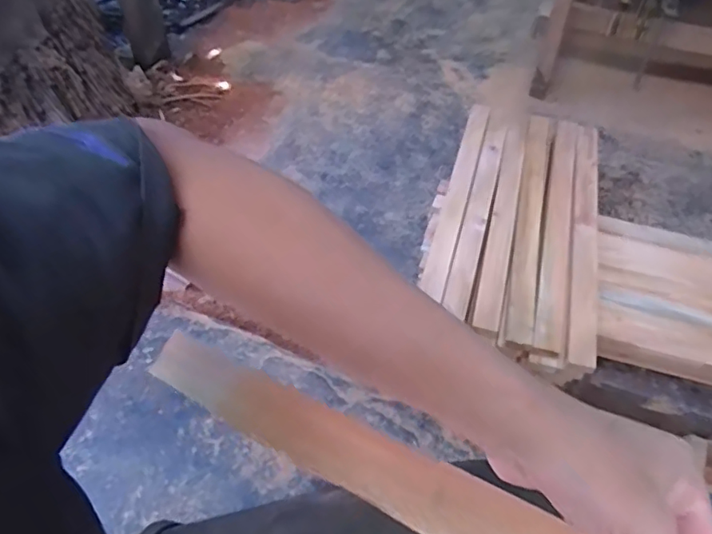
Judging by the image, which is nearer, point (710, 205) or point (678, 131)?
point (710, 205)

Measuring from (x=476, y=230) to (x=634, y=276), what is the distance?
1.072 feet

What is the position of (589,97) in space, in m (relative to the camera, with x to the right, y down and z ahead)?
(0.646, -0.471, 1.557)

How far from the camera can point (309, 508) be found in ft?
1.410

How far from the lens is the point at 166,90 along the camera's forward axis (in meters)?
1.566

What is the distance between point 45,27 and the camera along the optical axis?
48.71 inches

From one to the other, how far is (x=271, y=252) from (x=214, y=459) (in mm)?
708

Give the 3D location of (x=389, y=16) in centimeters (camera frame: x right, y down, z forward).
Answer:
(12.1, -91.3, 202.7)

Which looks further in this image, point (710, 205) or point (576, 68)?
point (576, 68)

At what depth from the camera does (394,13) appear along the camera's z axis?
2.039 metres

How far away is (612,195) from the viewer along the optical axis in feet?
4.445

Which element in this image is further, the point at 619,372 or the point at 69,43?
the point at 69,43

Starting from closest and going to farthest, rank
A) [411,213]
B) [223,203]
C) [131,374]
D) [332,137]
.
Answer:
[223,203]
[131,374]
[411,213]
[332,137]

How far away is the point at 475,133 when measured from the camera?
48.67 inches

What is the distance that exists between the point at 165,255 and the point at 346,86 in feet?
4.784

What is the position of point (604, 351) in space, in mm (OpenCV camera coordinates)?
(438, 149, 991)

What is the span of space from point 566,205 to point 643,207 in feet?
1.201

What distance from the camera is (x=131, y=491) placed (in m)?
0.854

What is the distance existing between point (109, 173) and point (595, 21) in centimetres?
159.2

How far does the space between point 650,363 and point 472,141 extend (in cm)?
56.6

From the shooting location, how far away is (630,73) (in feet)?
4.839

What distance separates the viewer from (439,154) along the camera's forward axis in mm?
1429

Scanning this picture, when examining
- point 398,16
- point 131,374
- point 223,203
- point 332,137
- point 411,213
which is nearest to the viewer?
point 223,203
